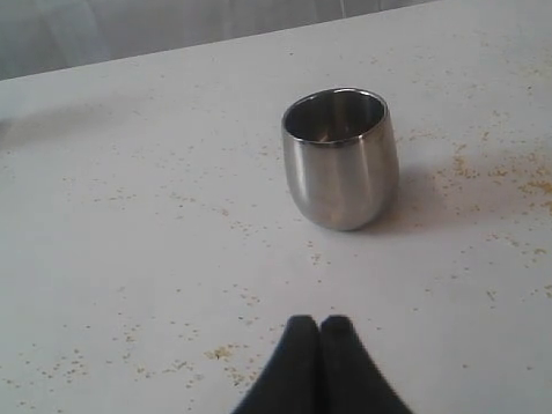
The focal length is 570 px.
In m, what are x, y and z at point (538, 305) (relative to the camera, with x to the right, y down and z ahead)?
(0.139, 0.052, 0.296)

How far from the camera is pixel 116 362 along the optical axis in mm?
321

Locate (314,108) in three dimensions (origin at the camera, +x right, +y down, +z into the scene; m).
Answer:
(0.025, -0.066, 0.378)

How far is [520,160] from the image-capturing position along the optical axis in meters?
0.398

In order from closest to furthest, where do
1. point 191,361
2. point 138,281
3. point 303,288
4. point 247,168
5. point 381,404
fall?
point 381,404 < point 191,361 < point 303,288 < point 138,281 < point 247,168

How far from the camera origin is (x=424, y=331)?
296mm

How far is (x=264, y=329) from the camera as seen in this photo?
31.9 cm

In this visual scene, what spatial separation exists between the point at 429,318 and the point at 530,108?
23.6 cm

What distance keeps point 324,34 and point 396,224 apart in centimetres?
34.6

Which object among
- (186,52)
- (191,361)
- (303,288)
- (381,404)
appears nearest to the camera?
(381,404)

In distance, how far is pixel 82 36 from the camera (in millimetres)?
784

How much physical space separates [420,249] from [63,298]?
0.228 metres

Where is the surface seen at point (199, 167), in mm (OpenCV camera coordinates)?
(-63, -33, 473)

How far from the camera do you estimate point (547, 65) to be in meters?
0.497

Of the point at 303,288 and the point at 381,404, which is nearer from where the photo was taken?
the point at 381,404

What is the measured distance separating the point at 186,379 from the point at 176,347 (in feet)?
0.080

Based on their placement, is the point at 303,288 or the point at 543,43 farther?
the point at 543,43

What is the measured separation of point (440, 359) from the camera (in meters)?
0.281

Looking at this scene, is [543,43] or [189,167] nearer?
[189,167]

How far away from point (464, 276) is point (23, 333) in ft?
0.863

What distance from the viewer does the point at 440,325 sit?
298mm

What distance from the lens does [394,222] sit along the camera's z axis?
371 mm

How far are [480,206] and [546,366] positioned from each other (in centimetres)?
12.6
